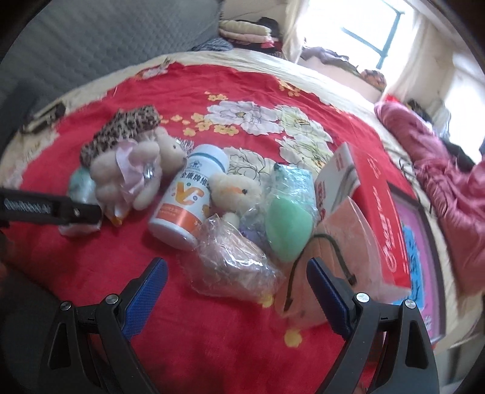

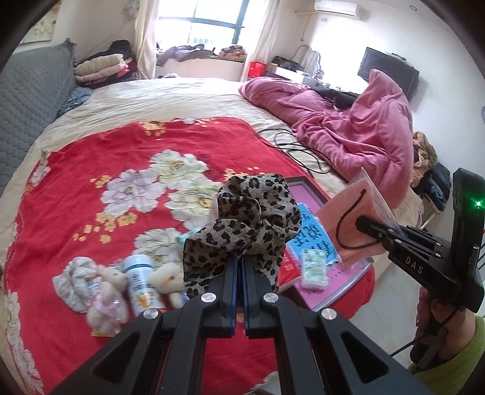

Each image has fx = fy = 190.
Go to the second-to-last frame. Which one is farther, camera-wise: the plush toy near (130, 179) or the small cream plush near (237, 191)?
the small cream plush

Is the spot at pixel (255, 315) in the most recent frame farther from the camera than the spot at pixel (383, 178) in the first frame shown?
nope

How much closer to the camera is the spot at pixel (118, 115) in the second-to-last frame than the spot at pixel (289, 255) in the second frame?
0.098 metres

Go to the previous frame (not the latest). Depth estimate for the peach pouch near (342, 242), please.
0.122 metres

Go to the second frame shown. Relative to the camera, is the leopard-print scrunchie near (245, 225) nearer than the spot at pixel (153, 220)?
yep

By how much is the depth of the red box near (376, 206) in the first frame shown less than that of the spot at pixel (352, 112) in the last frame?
0.457 metres

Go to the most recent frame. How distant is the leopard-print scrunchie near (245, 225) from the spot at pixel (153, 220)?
0.276 metres

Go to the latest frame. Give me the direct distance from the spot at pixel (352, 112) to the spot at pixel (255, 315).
0.837 metres

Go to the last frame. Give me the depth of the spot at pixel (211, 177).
0.468 metres

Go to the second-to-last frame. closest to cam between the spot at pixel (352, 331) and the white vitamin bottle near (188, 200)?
the spot at pixel (352, 331)

